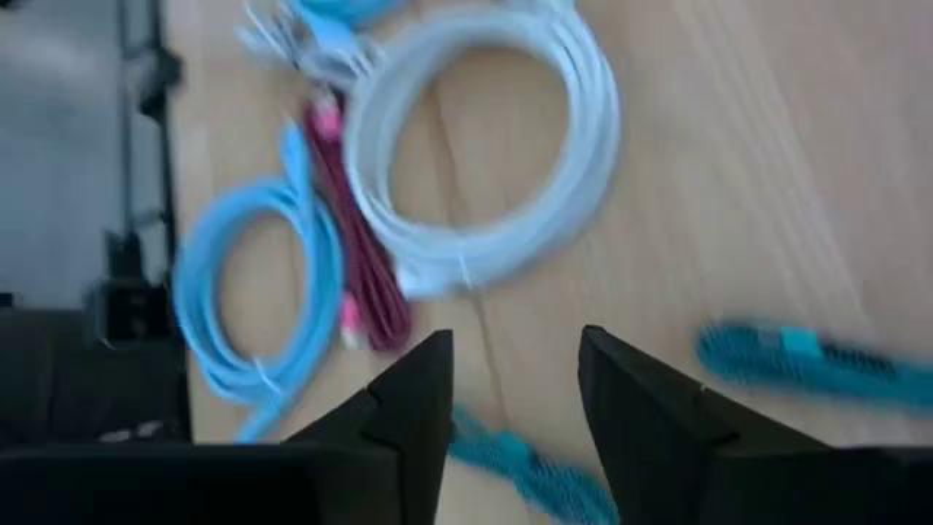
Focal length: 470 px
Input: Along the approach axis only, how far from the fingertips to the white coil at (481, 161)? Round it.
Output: ~14 centimetres
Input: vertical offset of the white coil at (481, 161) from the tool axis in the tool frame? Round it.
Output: 2 centimetres up
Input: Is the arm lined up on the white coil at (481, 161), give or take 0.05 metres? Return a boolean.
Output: true
